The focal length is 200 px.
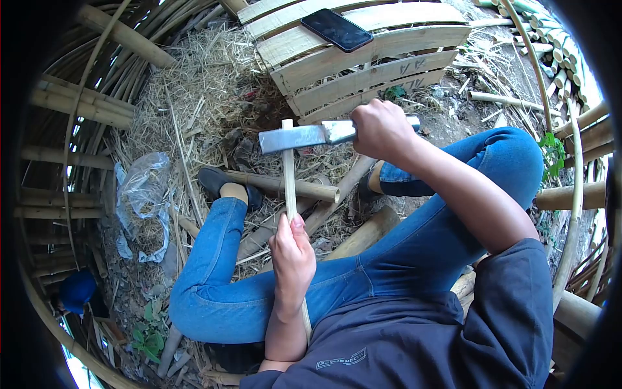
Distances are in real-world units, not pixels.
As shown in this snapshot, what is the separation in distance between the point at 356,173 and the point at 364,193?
70 mm

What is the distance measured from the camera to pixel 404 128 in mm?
252

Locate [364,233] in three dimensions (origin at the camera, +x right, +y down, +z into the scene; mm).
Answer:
(136, 94, 551)

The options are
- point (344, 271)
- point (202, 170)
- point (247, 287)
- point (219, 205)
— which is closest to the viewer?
point (247, 287)

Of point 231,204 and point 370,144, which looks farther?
point 231,204

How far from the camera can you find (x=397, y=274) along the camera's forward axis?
34.1cm

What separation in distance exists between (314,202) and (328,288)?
0.290 meters

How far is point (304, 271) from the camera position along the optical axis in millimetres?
275

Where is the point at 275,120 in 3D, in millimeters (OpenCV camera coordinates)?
(-151, -300, 688)

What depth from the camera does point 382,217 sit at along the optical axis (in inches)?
21.55

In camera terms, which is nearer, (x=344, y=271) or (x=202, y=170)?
(x=344, y=271)

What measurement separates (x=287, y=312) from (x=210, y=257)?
25.7 centimetres

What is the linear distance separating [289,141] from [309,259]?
0.170 meters

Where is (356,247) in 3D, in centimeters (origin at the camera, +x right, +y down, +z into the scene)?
(11.4, 13.4, 55.3)

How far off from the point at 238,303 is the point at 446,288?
0.423 m

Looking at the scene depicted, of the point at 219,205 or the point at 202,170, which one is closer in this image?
the point at 219,205

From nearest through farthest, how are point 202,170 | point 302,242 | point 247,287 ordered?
point 302,242 < point 247,287 < point 202,170

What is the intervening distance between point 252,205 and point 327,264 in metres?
0.330

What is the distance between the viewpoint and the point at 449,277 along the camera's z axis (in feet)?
0.974

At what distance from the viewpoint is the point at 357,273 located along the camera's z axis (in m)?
0.389

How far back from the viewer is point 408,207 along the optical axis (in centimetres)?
59.9

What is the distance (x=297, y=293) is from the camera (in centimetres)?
27.0

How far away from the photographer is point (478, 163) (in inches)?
9.41
